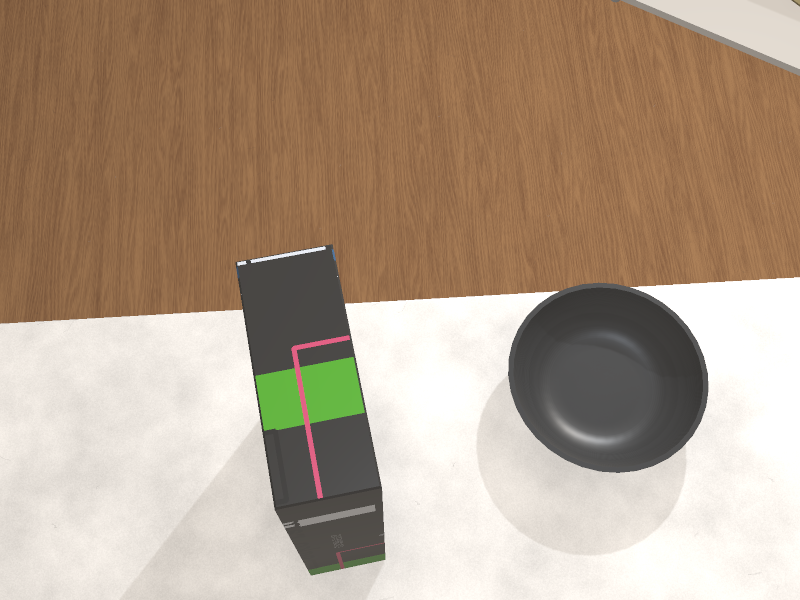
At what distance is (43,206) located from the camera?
1558 mm

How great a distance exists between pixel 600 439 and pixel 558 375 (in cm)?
4.3

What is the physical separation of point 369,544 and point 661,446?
17.4cm

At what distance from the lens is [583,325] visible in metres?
0.582

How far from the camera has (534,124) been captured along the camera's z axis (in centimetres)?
162.2

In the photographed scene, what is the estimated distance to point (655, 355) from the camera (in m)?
0.575

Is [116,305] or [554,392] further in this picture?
[116,305]

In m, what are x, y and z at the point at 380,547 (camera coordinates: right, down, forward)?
(-0.010, 0.123, 0.495)

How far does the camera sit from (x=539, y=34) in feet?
5.554

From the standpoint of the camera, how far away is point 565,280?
151.3cm

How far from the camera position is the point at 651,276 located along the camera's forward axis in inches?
59.70

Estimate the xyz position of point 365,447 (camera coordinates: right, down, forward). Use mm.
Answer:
(-13, 56, 378)

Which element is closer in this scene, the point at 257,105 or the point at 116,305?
the point at 116,305

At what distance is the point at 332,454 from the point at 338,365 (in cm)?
3.6

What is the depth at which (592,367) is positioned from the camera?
57.5 centimetres

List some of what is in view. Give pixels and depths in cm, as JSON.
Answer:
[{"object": "box", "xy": [312, 409], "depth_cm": 38.4}]

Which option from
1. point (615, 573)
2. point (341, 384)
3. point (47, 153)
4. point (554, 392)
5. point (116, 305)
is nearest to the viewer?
point (341, 384)

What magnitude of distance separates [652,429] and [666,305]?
7.1 cm
